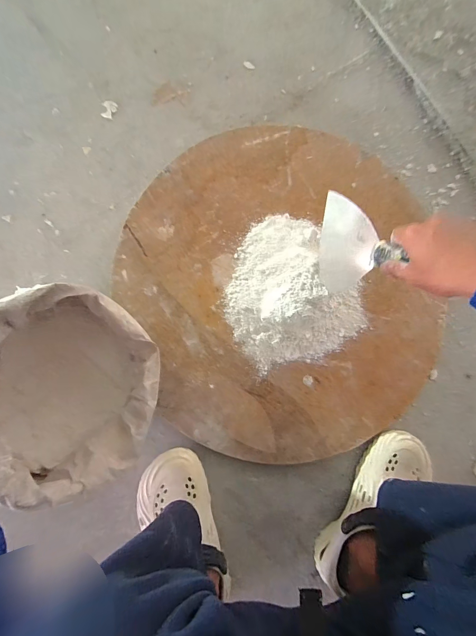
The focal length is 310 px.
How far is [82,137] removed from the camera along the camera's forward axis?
0.580 metres

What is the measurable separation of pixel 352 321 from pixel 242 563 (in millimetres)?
452

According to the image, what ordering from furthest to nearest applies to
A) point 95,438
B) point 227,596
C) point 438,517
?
point 227,596 → point 95,438 → point 438,517

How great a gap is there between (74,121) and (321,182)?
47.4 cm

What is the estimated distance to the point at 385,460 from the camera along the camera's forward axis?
1.628ft

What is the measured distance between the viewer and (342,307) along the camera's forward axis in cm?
53.8

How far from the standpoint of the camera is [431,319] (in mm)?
537

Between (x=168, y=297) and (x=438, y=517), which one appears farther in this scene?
(x=168, y=297)

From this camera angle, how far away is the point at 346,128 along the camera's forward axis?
23.32 inches

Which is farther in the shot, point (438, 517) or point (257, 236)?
point (257, 236)

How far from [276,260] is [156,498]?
16.48 inches

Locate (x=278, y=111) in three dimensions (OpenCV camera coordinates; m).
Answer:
(0.079, -0.397, 0.595)

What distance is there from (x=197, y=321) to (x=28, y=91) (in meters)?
0.543

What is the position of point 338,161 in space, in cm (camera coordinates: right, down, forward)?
(18.5, -28.7, 56.1)

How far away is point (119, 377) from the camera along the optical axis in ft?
1.591

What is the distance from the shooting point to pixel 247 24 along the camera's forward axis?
60.0 cm

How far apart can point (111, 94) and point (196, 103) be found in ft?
0.529

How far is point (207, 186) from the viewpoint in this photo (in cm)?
55.9

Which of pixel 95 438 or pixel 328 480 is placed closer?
pixel 95 438

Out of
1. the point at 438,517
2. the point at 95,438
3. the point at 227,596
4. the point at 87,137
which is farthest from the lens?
the point at 87,137

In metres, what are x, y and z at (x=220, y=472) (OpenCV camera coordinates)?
(-0.030, 0.268, 0.533)

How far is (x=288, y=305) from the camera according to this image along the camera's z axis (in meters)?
0.462

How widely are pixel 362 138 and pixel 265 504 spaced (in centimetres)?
69.7
